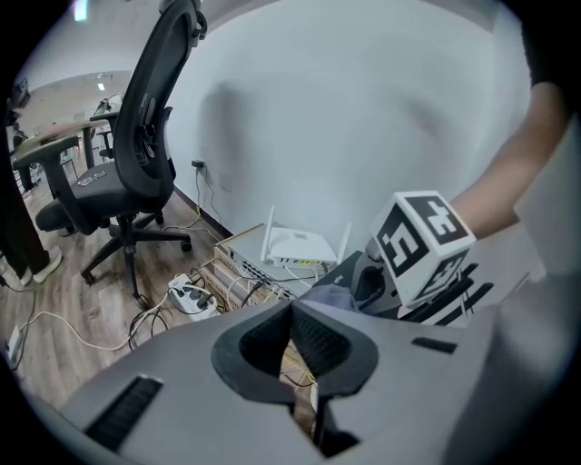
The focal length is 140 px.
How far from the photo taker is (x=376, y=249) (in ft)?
0.47

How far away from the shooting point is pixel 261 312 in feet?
0.27

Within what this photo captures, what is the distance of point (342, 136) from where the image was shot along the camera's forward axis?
0.33 metres

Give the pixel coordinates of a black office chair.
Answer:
[136, 163]

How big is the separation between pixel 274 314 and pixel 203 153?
3.037 ft

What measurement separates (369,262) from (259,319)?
17.4cm

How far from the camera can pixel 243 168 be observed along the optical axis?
0.55m

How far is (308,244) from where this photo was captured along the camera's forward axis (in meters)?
0.36

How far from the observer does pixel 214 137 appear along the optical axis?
575 mm

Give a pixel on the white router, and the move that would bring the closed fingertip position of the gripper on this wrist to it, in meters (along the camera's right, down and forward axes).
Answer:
[300, 245], offset (0.017, -0.019, 0.235)

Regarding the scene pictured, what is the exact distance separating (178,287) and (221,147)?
25.61 inches

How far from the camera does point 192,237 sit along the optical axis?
76.9cm

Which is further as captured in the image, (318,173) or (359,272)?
(318,173)

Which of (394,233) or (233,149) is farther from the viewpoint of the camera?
(233,149)

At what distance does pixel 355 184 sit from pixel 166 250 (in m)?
0.97

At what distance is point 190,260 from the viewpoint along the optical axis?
25.27 inches

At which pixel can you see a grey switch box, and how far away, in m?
(238,261), 0.325 m

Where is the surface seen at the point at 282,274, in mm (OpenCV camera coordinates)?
(-16, 95, 299)

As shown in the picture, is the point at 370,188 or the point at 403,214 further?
the point at 370,188

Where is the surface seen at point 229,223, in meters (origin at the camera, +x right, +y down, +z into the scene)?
(-0.355, -0.050, 0.758)
